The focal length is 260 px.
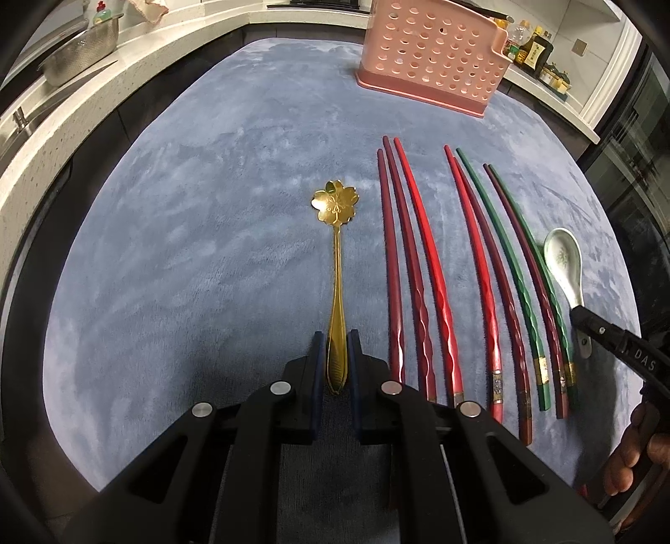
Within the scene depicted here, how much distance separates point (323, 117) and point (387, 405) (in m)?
0.231

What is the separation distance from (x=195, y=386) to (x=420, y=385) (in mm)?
115

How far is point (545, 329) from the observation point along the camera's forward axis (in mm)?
143

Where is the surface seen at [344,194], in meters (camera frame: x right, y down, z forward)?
(0.006, -0.049, 0.160)

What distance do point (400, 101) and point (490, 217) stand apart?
0.178 m

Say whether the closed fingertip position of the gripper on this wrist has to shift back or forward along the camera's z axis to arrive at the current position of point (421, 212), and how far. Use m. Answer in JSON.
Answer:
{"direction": "forward", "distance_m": 0.035}

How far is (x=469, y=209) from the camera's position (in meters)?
0.175

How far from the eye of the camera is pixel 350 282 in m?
0.140

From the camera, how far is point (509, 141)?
10.18 inches

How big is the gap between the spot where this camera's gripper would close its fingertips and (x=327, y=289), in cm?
2.6

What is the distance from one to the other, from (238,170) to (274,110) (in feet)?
0.303

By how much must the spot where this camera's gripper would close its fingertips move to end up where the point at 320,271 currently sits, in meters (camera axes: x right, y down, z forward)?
(-0.008, -0.035, 0.010)

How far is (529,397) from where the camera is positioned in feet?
0.375

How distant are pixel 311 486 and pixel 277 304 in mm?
96

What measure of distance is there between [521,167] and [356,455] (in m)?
0.329

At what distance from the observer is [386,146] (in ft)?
0.643

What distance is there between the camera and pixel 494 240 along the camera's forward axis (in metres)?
0.170

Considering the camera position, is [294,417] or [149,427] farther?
[149,427]

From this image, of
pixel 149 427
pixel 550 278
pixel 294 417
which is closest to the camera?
pixel 294 417

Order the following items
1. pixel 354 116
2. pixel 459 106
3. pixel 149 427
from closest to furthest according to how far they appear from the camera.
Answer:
pixel 149 427, pixel 354 116, pixel 459 106

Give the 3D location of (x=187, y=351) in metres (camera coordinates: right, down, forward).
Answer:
(-0.076, 0.041, 0.112)

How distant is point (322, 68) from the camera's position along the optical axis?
273 millimetres

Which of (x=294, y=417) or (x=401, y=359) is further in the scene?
(x=401, y=359)

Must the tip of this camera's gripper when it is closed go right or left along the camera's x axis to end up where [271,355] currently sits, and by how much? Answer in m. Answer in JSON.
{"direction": "left", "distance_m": 0.031}

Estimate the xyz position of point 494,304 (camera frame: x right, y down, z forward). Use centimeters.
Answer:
(10.0, 2.1, 14.0)

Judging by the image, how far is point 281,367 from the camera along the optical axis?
116mm

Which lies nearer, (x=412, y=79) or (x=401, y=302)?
(x=401, y=302)
